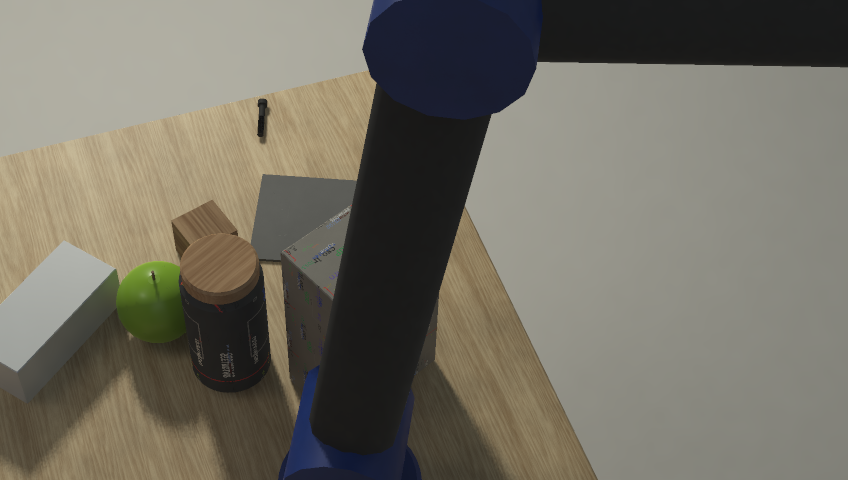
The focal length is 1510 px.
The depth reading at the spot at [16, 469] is 1.21 m.
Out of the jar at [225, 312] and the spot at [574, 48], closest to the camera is the spot at [574, 48].
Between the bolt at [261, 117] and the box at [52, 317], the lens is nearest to the box.
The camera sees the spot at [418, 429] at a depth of 1.24 m.
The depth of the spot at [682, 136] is 2.27 m.
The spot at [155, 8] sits 2.41 m from the camera.
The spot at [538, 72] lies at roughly 2.35 m from the camera.
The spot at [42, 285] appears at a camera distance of 1.26 m.
